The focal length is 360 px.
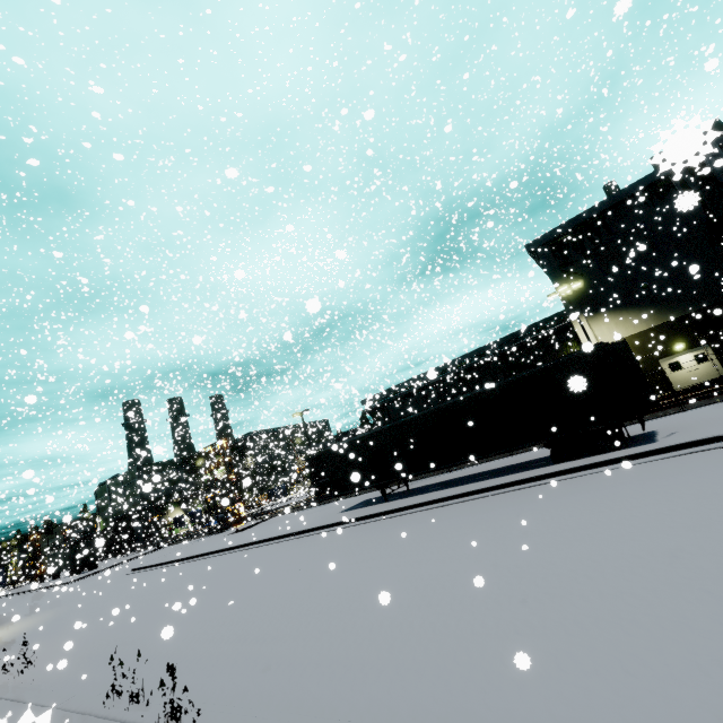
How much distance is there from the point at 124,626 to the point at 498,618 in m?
13.1

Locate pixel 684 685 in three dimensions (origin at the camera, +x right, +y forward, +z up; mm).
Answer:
(2868, 3215, -2878)

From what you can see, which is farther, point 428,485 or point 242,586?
point 428,485

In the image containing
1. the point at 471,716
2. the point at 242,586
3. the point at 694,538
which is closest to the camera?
the point at 471,716

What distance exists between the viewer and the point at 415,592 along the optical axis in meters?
7.10

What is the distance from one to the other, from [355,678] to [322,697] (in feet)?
1.56

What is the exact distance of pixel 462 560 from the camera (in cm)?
792

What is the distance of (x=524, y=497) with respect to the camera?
1155cm

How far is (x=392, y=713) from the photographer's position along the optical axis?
406 cm

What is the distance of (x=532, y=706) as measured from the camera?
11.6 feet

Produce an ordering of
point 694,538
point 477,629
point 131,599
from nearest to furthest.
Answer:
point 477,629, point 694,538, point 131,599

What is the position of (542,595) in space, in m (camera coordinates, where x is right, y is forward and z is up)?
(2.73, 5.45, -3.53)

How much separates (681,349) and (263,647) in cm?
3317

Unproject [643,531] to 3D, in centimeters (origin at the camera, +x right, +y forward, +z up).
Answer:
(505, 648, -305)

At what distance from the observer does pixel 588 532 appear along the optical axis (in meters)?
7.22

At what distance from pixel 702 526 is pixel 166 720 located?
8363 mm

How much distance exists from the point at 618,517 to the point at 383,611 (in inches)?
202

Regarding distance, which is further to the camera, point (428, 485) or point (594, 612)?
point (428, 485)

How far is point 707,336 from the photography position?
26.1 m

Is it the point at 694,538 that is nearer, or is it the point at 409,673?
the point at 409,673

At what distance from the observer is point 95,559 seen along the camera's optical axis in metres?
49.1

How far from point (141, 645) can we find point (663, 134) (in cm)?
1348

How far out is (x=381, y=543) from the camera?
463 inches
